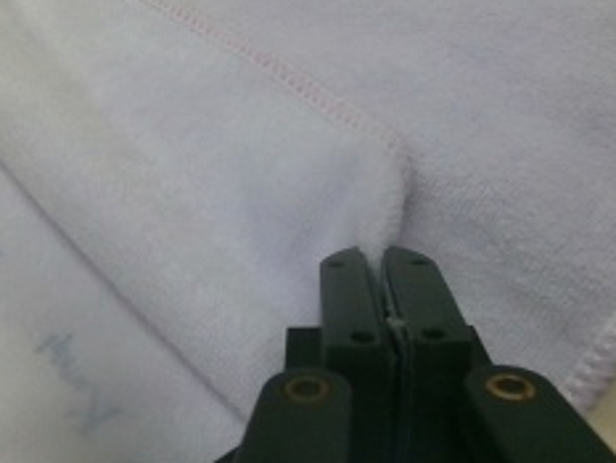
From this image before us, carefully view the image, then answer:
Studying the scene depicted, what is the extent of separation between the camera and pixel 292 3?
0.168 metres

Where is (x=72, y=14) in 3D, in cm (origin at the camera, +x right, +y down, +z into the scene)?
(-7.3, -6.7, 18.3)

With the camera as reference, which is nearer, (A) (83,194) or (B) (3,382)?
(B) (3,382)

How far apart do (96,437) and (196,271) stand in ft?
0.120

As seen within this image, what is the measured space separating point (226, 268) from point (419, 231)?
4.0 centimetres

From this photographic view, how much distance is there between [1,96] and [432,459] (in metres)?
0.157

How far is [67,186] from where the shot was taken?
14.2 cm

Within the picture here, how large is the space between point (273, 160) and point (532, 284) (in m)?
0.064

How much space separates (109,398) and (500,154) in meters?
0.092

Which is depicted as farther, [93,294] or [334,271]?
[93,294]

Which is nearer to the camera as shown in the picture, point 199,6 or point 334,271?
point 334,271

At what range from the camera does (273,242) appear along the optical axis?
121mm

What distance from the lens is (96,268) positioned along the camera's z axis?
13.1cm

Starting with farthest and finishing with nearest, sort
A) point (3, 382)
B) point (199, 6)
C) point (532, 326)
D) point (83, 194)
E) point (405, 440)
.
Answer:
point (199, 6)
point (83, 194)
point (3, 382)
point (532, 326)
point (405, 440)

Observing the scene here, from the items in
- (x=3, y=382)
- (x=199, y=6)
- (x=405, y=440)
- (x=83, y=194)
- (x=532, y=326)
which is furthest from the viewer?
(x=199, y=6)

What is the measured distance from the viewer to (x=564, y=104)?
12.2 centimetres

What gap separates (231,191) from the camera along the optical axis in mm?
134

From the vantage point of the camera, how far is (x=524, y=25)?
138mm

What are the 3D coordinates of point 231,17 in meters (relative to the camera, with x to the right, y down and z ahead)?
(-0.022, -0.062, 0.170)

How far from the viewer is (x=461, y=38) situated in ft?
0.470

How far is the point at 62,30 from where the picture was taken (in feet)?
0.592

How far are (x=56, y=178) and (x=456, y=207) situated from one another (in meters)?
0.097

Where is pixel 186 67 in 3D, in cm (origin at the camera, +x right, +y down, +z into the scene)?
(-3.4, -4.6, 16.4)
